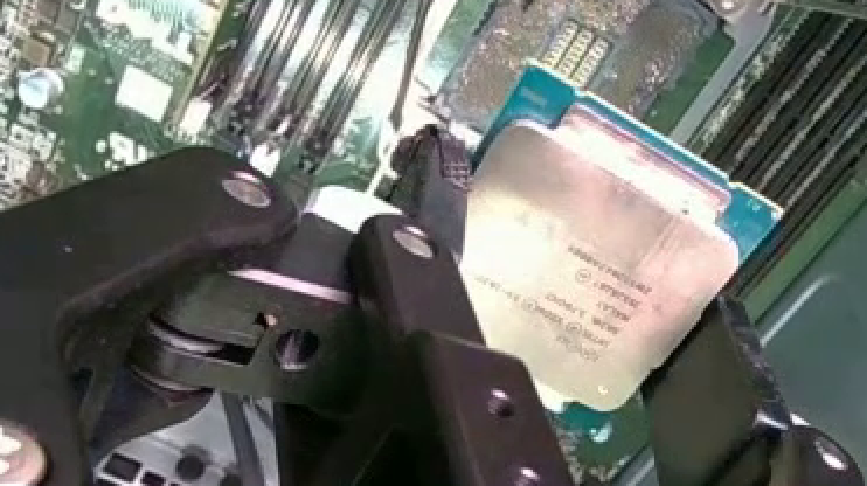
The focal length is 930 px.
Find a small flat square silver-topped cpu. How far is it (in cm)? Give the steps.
Position in the image: (599, 286)
Endpoints: (470, 179), (694, 319)
Size in pixels = sqrt((694 - 470)**2 + (319 - 179)**2) = 264 px
Real size ~ 4.3 cm
Depth = focal length * real size / size in pixels = 930 * 4.3 / 264 = 15.1 cm
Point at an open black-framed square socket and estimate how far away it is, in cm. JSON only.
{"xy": [576, 15], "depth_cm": 23.4}
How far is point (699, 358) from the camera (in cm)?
15.2
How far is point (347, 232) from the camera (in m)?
0.12
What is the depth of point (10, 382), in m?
0.07
